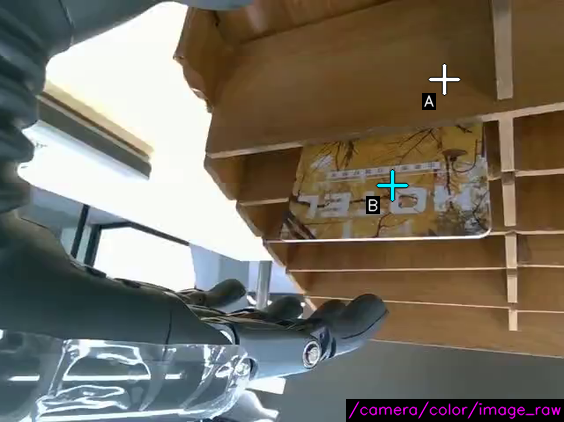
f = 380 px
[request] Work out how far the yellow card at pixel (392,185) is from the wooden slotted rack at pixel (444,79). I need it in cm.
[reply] 3.4 cm
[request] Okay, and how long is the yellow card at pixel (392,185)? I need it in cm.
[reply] 5.1 cm
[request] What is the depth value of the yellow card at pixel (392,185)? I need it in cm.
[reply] 10.0 cm
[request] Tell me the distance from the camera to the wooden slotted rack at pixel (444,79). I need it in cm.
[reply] 10.5 cm
